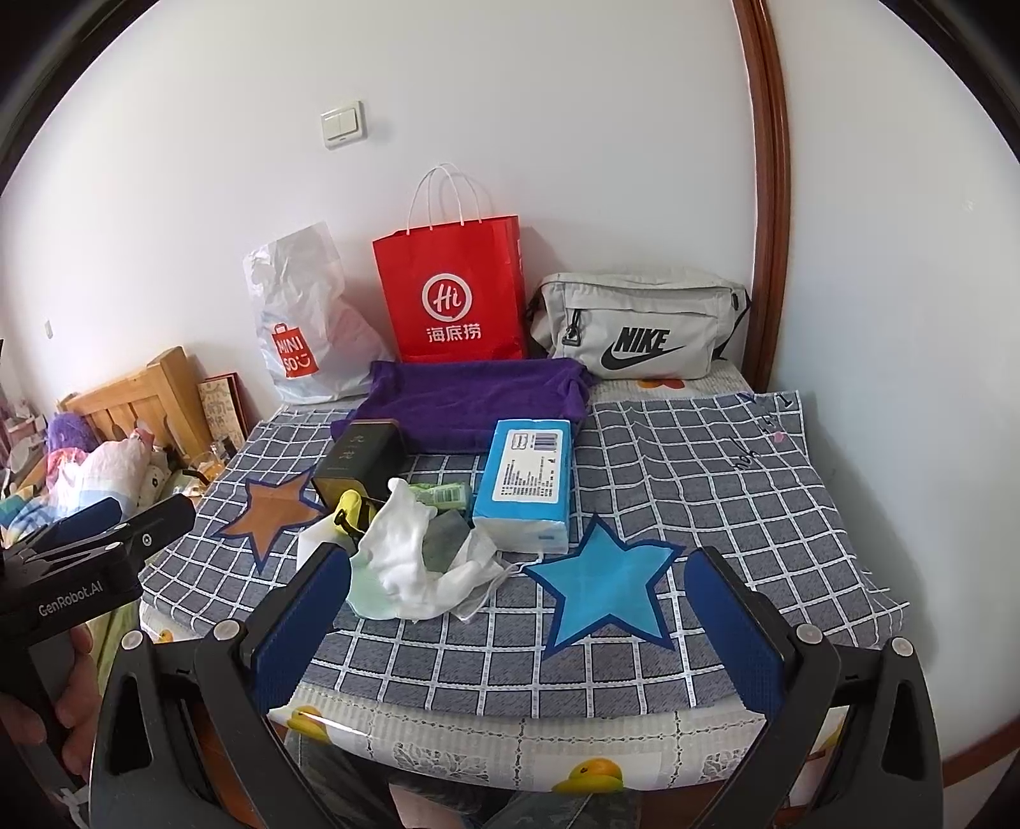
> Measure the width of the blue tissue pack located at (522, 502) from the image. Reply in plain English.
To fit around the blue tissue pack located at (522, 502), the fingers should spread 9.1 centimetres.
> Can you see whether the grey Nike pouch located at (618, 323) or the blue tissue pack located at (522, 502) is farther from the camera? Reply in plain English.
Out of the grey Nike pouch located at (618, 323) and the blue tissue pack located at (522, 502), the one further from the camera is the grey Nike pouch.
